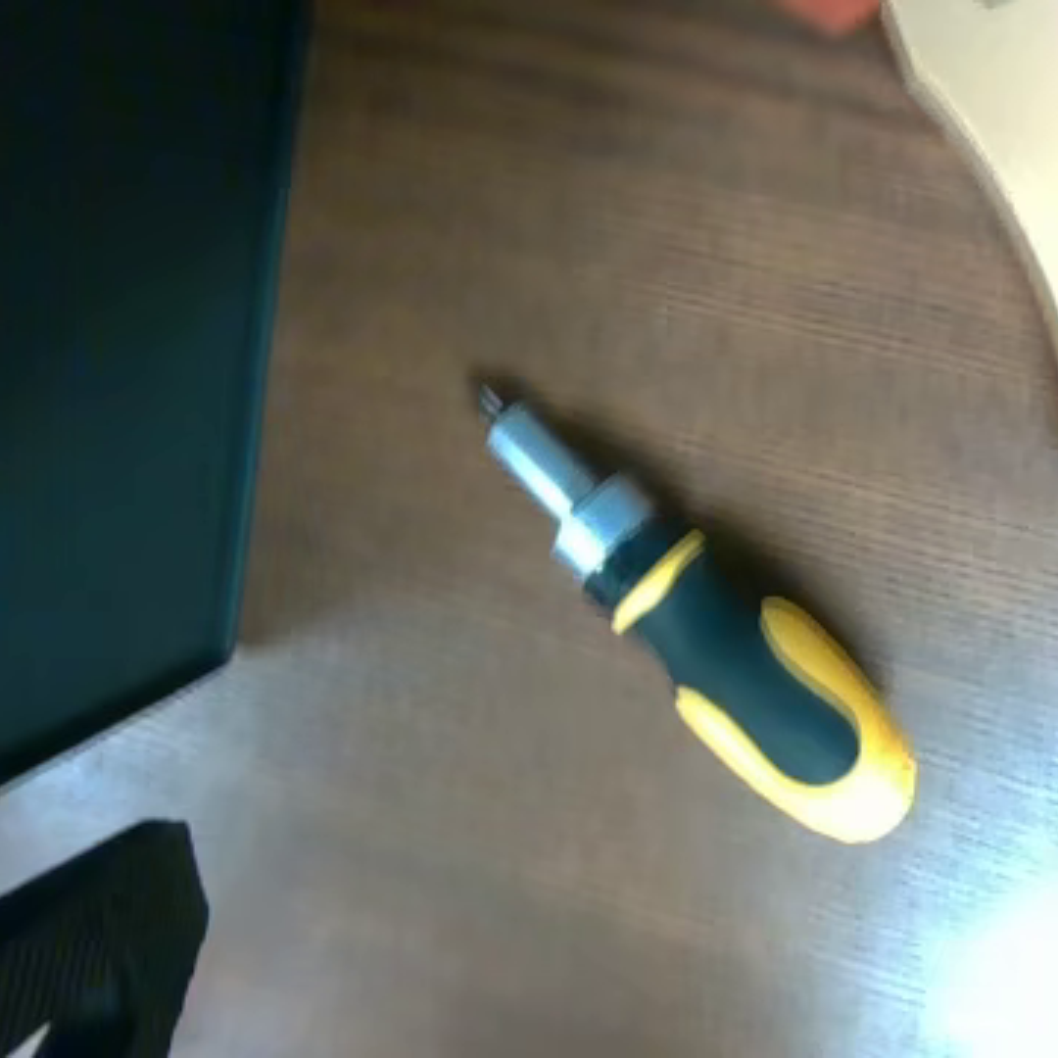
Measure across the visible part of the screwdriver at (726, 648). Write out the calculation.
Actual size: about 12.0 cm
Endpoints: (480, 402), (897, 819)
Apparent size = sqrt((897 - 480)^2 + (819 - 402)^2) = 590 px
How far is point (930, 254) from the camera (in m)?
0.18
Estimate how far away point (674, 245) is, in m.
0.19
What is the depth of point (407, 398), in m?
0.21
